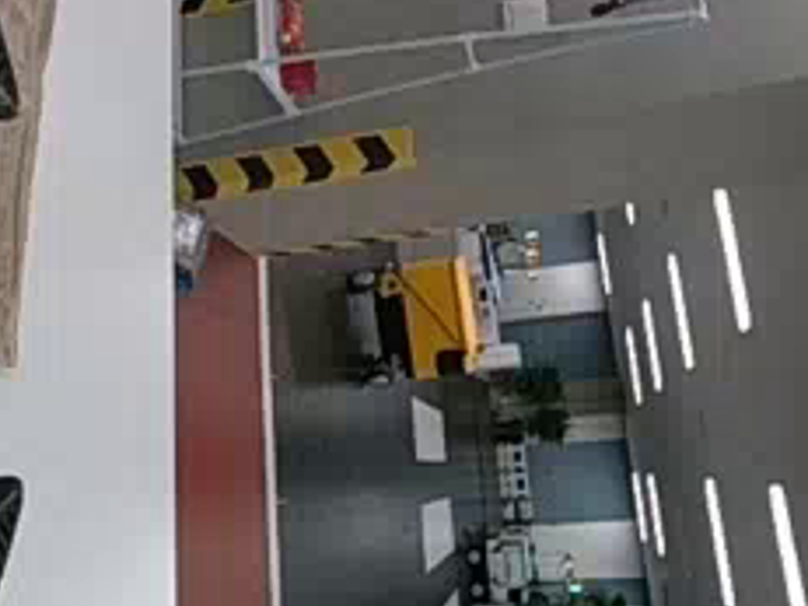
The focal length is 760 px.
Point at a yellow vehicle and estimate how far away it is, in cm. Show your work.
Pixel: (414, 324)
Endpoints: (405, 264), (423, 378)
Size in pixels = sqrt((423 - 405)**2 + (378 - 264)**2) = 115 px
Physical size ~ 72.4 cm
Distance = focal length * physical size / size in pixels = 760 * 72.4 / 115 = 478.5 cm
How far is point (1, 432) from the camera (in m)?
0.39
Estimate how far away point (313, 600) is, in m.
3.52
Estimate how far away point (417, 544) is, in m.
6.08
